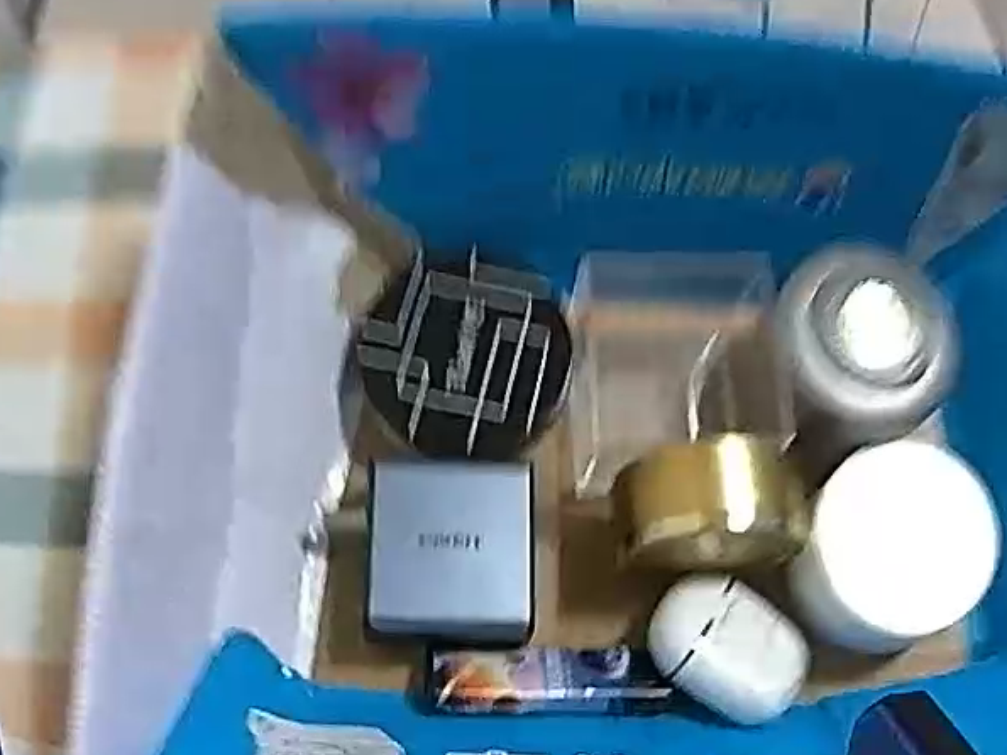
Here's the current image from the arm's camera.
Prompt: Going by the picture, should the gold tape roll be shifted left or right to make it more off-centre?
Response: right

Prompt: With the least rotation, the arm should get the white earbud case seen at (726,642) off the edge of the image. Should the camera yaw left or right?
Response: left

